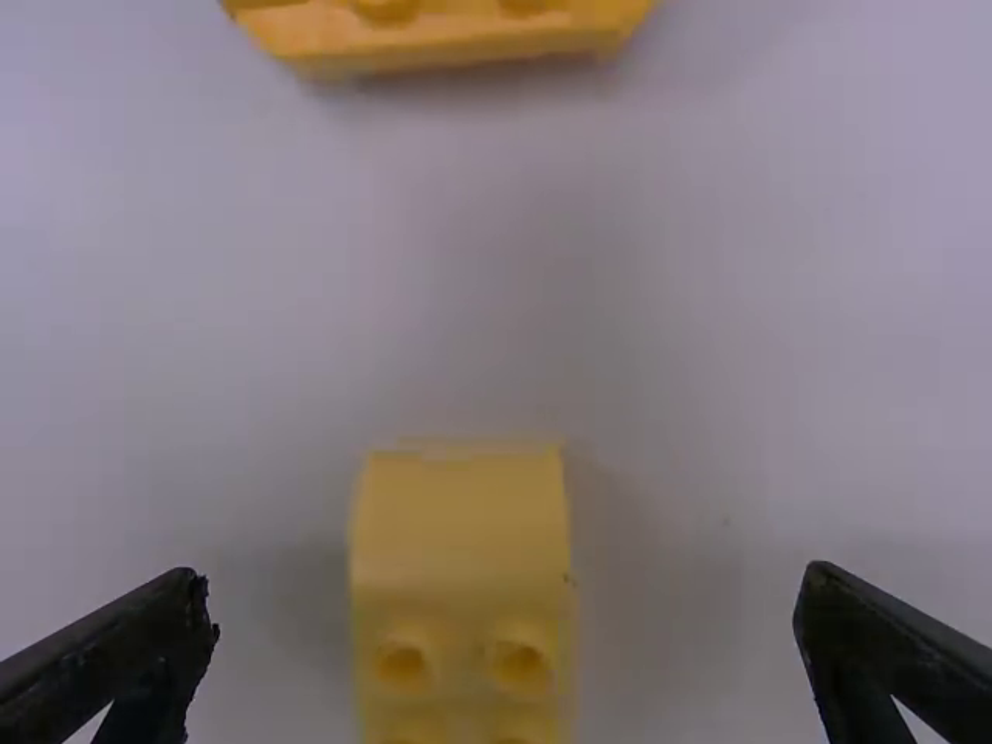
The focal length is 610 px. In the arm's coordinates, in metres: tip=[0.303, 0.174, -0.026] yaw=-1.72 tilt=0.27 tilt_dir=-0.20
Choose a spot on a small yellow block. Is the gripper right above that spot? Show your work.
Small yellow block: at (462, 535)
Where the gripper would land: (502, 602)
Gap right in the picture ≈ -0.005 m
Gap up in the picture ≈ 0.017 m
Picture right, in the arm's axes = (cos(yaw), sin(yaw)) = (cos(-1.72), sin(-1.72)) = (-0.149, -0.989)
Picture up, in the arm's axes = (-sin(yaw), cos(yaw)) = (0.989, -0.149)
Move = gap right × picture right + gap up × picture up = -0.005 × (-0.149, -0.989) + 0.017 × (0.989, -0.149) = (0.018, 0.002) m
Target = tip + move = (0.303, 0.174) + (0.018, 0.002) = (0.321, 0.176) m
Length of the move = √(0.018² + 0.002²) = 0.018 m
Lined up (within 0.02 m)? 0.018 < 0.02, so yes
